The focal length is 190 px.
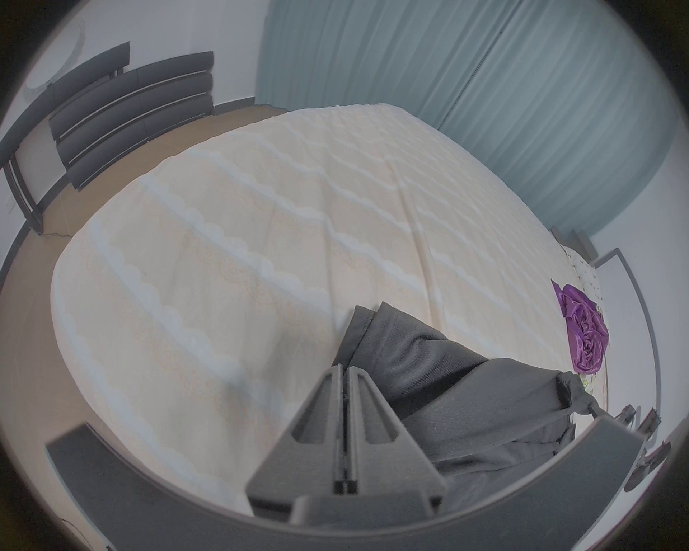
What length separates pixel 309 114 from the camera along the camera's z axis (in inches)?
13.05

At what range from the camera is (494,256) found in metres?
0.285

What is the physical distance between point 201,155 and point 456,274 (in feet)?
1.193

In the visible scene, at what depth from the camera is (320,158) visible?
0.823 ft

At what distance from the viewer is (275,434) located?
0.300 feet

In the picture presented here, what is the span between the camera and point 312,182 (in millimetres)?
215

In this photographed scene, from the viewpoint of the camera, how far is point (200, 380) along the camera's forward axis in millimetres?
92

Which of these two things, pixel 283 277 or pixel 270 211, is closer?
pixel 283 277

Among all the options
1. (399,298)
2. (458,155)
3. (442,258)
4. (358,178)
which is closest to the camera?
(399,298)

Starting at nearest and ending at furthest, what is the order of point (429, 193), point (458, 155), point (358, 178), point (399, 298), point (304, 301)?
point (304, 301), point (399, 298), point (358, 178), point (429, 193), point (458, 155)

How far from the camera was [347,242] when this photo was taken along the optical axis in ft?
0.608

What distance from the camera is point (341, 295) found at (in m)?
0.155

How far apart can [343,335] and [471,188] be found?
54.7cm

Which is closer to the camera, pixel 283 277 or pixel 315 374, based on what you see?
pixel 315 374

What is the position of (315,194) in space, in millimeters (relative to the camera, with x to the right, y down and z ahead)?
(-32, -95, 206)

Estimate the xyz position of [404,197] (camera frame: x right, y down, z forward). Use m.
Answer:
(0.093, -0.119, 0.264)

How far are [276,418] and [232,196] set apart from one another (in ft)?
0.659

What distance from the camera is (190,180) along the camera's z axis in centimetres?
15.5

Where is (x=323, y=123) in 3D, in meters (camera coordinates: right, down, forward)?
(-0.041, -0.322, 0.327)

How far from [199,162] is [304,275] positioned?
19.9cm

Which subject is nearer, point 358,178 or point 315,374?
point 315,374

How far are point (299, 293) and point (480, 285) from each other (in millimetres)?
243

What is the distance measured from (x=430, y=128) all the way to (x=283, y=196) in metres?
1.064
